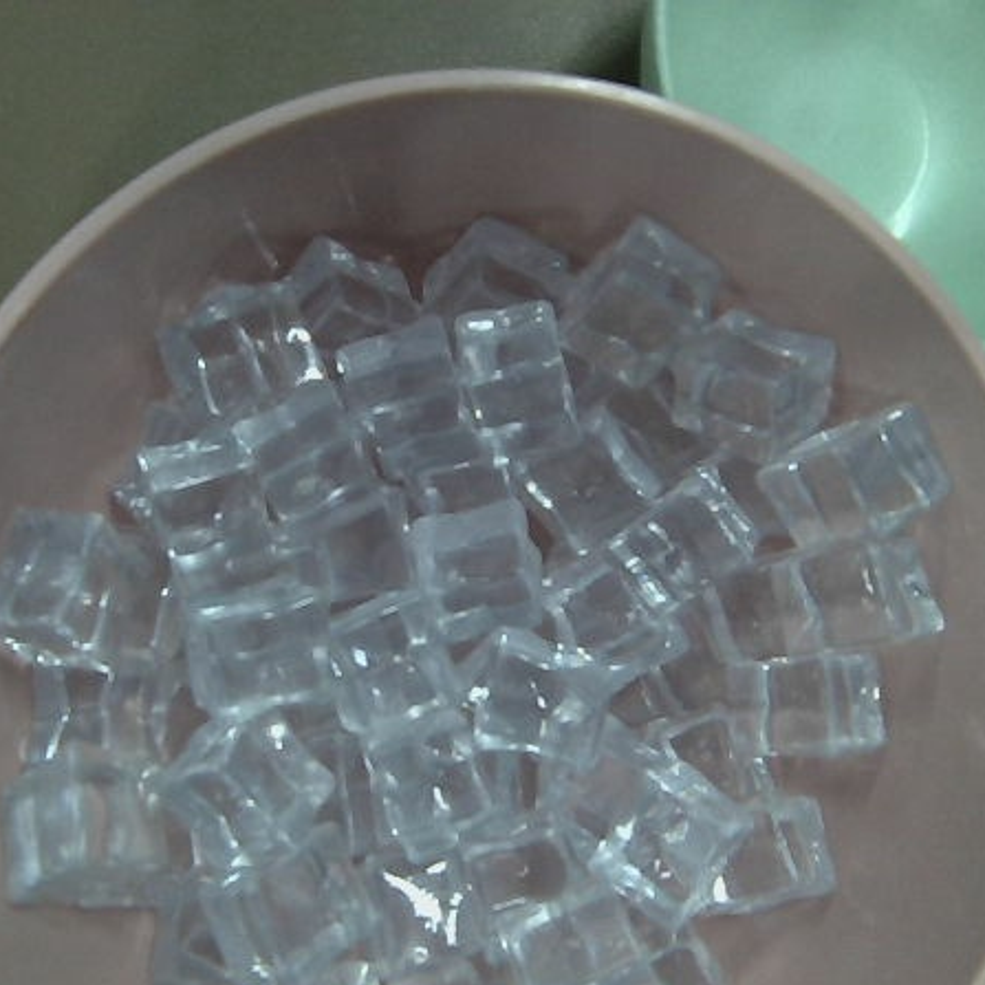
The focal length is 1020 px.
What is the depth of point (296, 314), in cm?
20.0
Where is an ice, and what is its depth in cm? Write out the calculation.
Pixel: (750, 380)
Edge pixels: (675, 361), (824, 410)
Size in pixels = √((824 − 675)² + (410 − 361)²) = 157 px
Actual size ≈ 3.1 cm
Depth = focal length × actual size / size in pixels = 1020 × 3.1 / 157 = 20.1 cm
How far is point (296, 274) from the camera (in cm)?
20.3
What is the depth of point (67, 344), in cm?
17.4
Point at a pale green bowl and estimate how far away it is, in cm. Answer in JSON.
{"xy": [953, 115], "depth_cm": 26.8}
